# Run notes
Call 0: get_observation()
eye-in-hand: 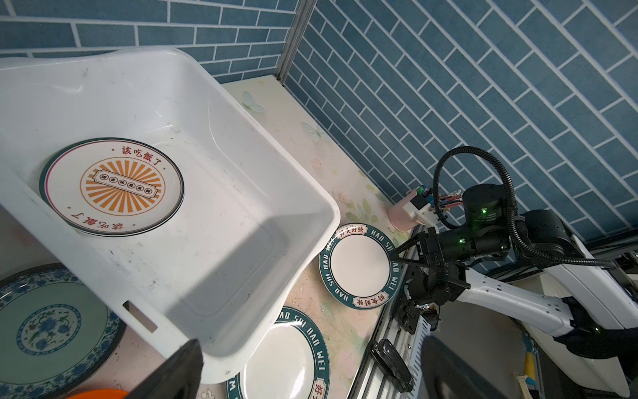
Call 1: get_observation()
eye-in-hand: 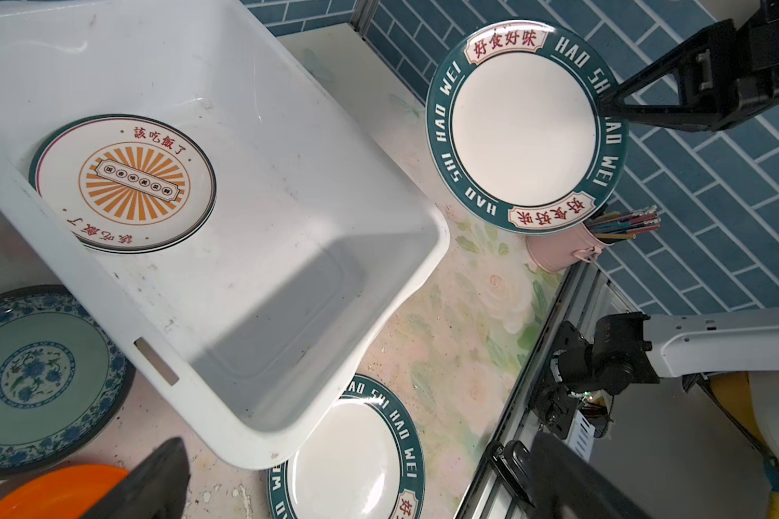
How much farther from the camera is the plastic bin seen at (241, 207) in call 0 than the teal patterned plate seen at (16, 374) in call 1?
0.17 m
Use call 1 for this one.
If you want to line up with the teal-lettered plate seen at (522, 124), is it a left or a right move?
Right
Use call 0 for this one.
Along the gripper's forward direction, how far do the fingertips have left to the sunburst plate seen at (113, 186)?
0.29 m
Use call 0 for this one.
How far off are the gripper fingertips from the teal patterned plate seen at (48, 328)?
0.38 m
